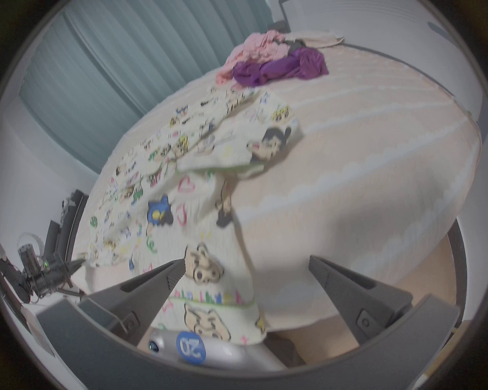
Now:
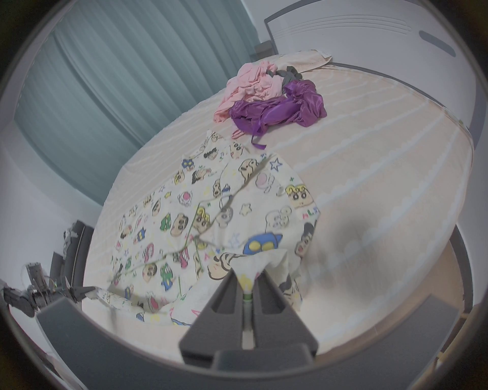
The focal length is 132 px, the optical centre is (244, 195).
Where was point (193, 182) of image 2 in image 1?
[183, 122]
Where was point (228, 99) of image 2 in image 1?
[231, 62]
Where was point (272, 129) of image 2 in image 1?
[271, 82]
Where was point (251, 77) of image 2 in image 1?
[257, 43]
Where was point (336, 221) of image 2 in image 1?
[330, 143]
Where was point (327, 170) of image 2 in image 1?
[322, 106]
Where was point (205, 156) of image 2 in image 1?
[202, 105]
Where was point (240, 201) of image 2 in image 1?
[224, 129]
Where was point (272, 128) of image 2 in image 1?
[271, 81]
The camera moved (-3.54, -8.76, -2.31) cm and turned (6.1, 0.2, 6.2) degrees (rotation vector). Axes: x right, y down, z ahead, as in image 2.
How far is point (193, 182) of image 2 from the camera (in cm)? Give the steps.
Same point in image 1: (183, 122)
Lens distortion: too large to triangulate
Depth ≈ 31.2 cm
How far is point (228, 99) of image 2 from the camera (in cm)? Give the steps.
Same point in image 1: (231, 62)
Lens distortion: too large to triangulate
Depth ≈ 43.5 cm
